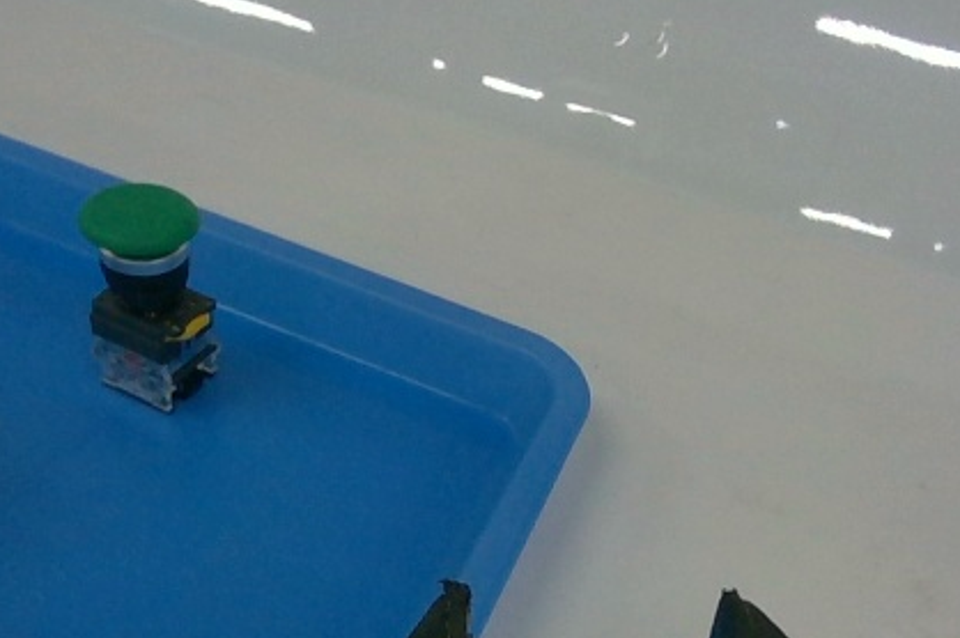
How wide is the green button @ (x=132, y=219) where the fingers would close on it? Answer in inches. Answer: 1.5 in.
